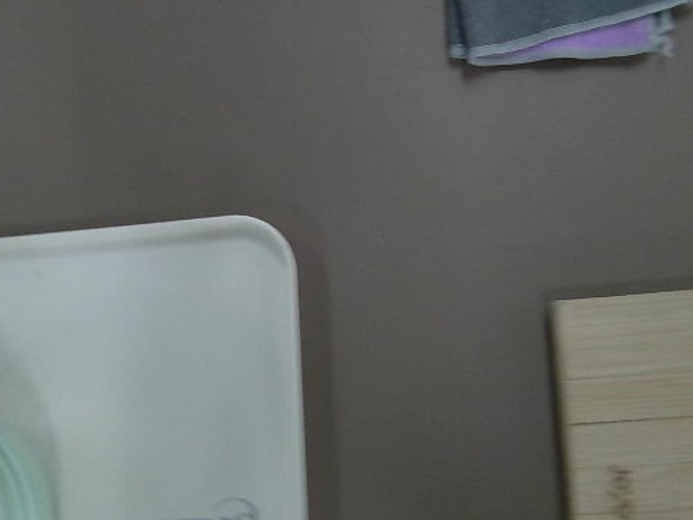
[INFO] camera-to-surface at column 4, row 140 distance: 39.0 cm
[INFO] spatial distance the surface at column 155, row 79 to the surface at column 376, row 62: 13.4 cm
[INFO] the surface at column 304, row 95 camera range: 38.8 cm
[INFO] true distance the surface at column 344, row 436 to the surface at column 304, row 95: 20.1 cm
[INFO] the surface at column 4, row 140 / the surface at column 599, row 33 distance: 35.9 cm
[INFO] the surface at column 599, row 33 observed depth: 37.8 cm
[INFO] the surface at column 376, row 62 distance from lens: 38.7 cm
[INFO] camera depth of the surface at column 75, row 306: 38.4 cm
